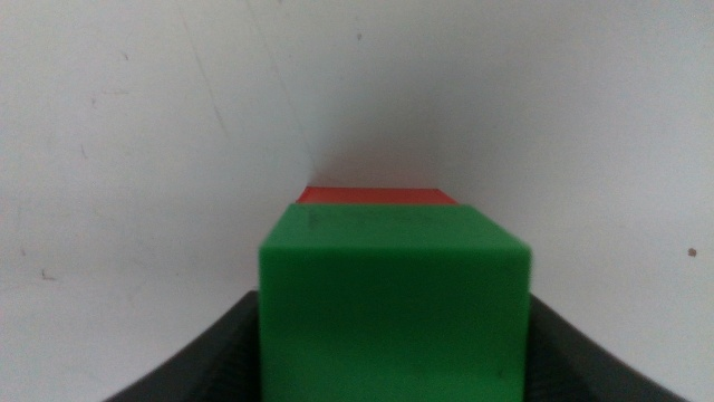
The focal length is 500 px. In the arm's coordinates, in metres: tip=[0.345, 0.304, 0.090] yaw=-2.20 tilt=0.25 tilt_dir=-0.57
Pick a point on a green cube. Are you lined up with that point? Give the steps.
Green cube: at (395, 279)
Going straight down, the gripper lands at: (385, 334)
Offset right in the picture: about 0.001 m
Offset up in the picture: about 0.019 m
Picture right, in the arm's axes = (cos(yaw), sin(yaw)) = (cos(-2.20), sin(-2.20)) = (-0.589, -0.808)
Picture up, in the arm's axes = (-sin(yaw), cos(yaw)) = (0.808, -0.589)
Move = offset right * picture right + offset up * picture up = 0.001 * (-0.589, -0.808) + 0.019 * (0.808, -0.589) = (0.015, -0.012) m
Goal = tip + move = (0.345, 0.304) + (0.015, -0.012) = (0.360, 0.292) m
Distance to move = sqrt(0.015^2 + (-0.012)^2) = 0.019 m
Lined up (within 0.02 m)? 0.019 < 0.02, so yes
